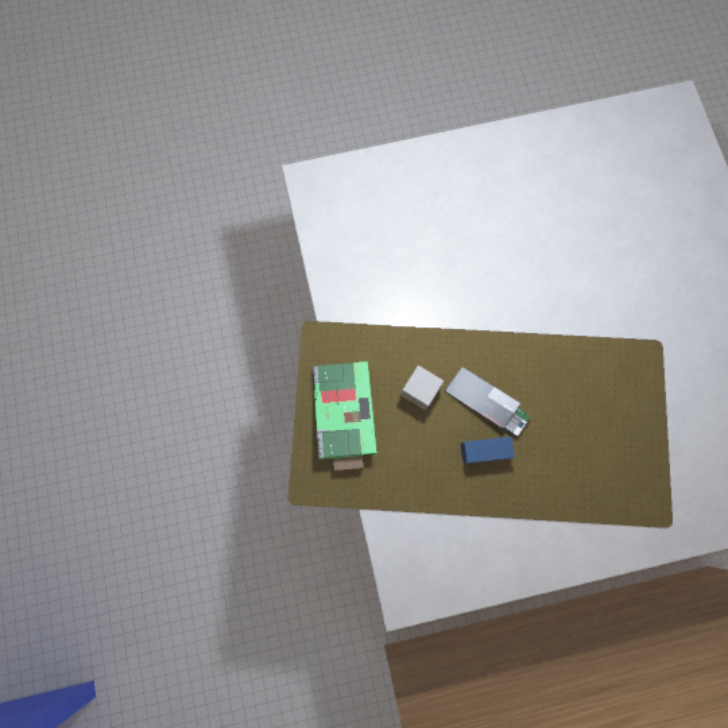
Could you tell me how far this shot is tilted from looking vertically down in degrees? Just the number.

13

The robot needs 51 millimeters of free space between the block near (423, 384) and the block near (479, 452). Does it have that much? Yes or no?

yes

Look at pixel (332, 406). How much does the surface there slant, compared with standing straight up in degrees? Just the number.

80

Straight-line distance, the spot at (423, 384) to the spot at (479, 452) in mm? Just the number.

155

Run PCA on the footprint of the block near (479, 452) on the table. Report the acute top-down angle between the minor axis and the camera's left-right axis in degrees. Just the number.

79

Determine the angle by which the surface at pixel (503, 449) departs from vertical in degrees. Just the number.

90

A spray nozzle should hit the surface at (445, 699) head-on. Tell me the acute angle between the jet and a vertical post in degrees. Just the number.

90

